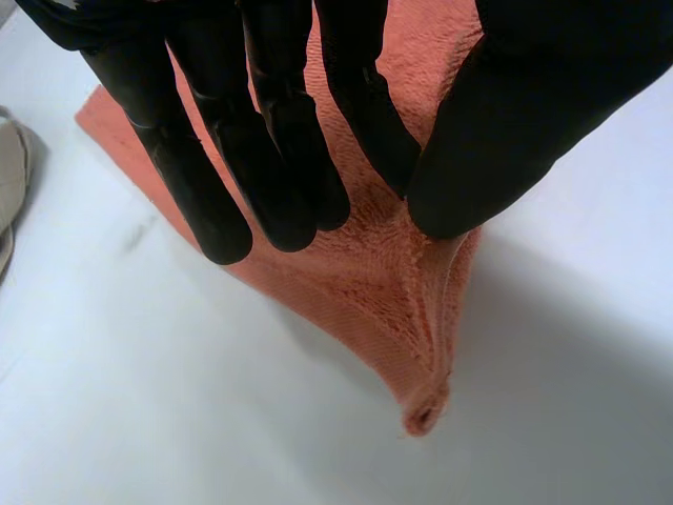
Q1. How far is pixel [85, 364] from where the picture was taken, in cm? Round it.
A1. It's roughly 22cm from the lens.

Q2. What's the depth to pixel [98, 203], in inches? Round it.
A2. Maybe 11in.

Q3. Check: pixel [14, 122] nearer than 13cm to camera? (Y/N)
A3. N

